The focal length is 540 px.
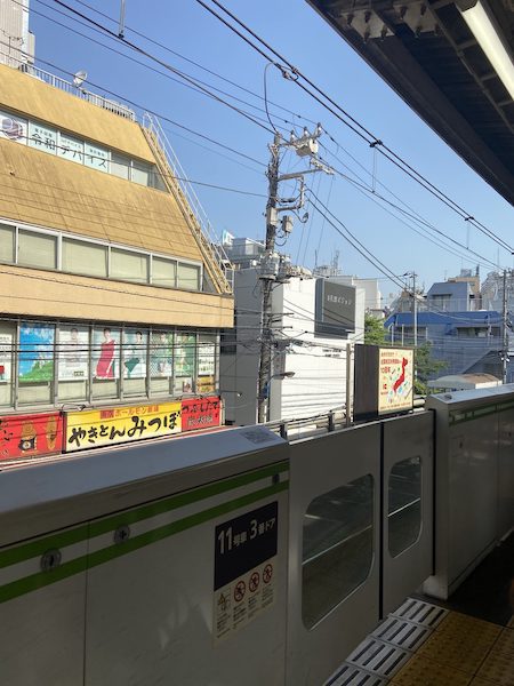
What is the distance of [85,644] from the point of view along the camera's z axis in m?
1.21

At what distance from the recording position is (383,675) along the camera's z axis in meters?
2.55

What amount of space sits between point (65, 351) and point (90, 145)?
6.77 meters

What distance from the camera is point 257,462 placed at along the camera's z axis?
1818mm

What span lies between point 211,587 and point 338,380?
2559 centimetres

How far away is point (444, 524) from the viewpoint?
343 centimetres

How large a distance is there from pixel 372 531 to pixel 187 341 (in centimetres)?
1597

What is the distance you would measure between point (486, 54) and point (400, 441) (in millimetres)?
2241

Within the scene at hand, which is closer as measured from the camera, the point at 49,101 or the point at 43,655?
the point at 43,655

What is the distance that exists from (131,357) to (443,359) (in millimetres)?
30167

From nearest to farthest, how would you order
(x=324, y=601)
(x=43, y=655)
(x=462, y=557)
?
1. (x=43, y=655)
2. (x=324, y=601)
3. (x=462, y=557)

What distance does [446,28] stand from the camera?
3002 mm

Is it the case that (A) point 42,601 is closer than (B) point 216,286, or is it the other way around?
(A) point 42,601

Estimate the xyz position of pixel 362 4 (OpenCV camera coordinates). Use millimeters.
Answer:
(578, -1852, 2934)

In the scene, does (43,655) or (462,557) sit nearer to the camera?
(43,655)

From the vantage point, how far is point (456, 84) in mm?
3990

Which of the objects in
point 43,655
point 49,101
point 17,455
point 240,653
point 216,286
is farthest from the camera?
point 216,286

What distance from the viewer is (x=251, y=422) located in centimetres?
2289

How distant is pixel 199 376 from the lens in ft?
61.7

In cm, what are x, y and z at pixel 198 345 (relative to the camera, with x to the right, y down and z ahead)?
(-192, 9, 1752)

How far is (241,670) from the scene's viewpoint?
172 centimetres

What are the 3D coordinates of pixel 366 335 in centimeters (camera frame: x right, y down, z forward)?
(650, -44, 3195)

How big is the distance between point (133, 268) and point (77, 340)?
322 centimetres
